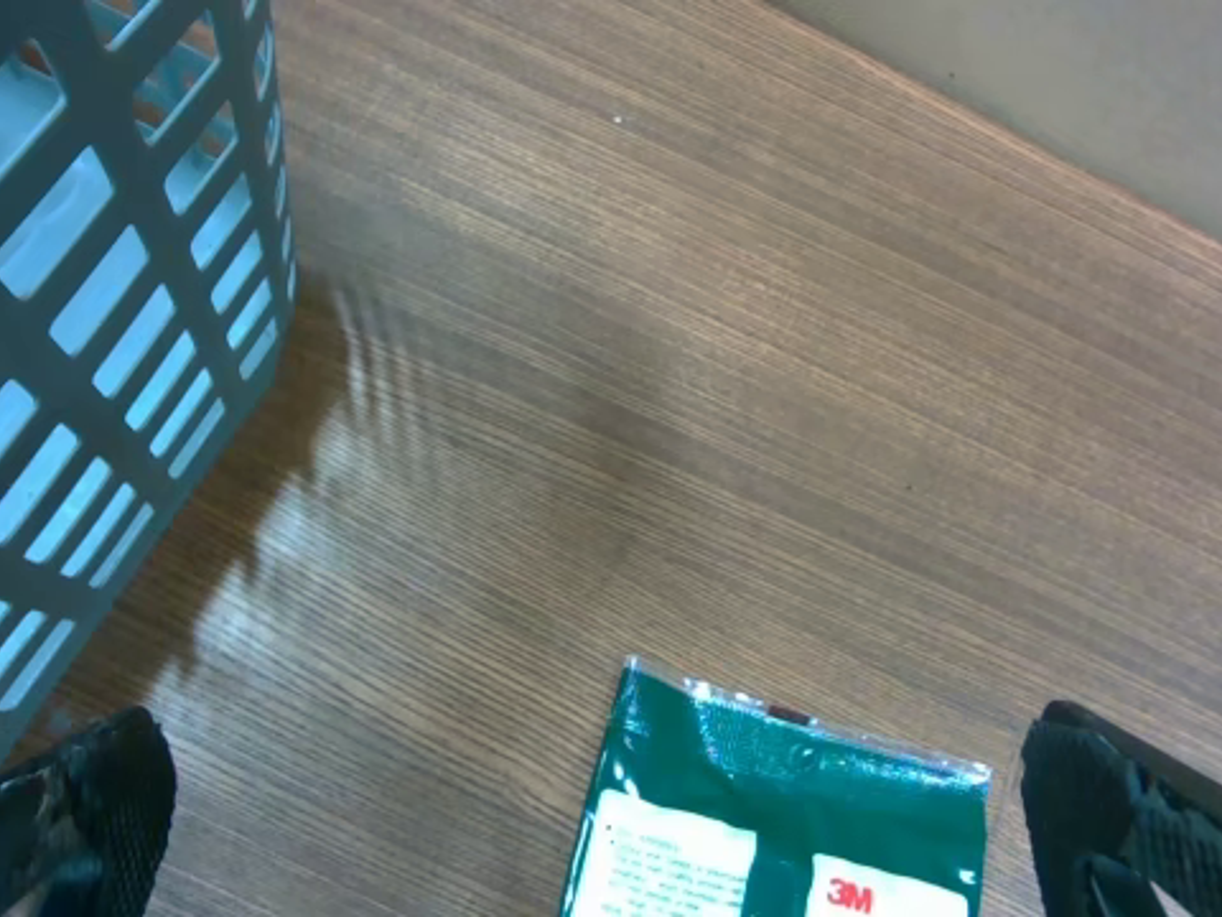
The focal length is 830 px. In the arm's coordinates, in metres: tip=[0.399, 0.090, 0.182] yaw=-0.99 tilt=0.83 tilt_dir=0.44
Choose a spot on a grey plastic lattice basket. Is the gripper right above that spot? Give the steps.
Grey plastic lattice basket: at (44, 266)
Where the gripper would land: (511, 769)
Gap right in the image ≈ -0.099 m
Gap up in the image ≈ 0.085 m
Image right, in the arm's axes = (cos(yaw), sin(yaw)) = (cos(-0.99), sin(-0.99)) = (0.549, -0.836)
Image up, in the arm's axes = (-sin(yaw), cos(yaw)) = (0.836, 0.549)
Move = gap right × image right + gap up × image up = -0.099 × (0.549, -0.836) + 0.085 × (0.836, 0.549) = (0.017, 0.129) m
Goal = tip + move = (0.399, 0.090) + (0.017, 0.129) = (0.416, 0.219) m
Length of the move = √(0.017² + 0.129²) = 0.130 m
Lined up (within 0.02 m)? 0.130 ≥ 0.02, so no
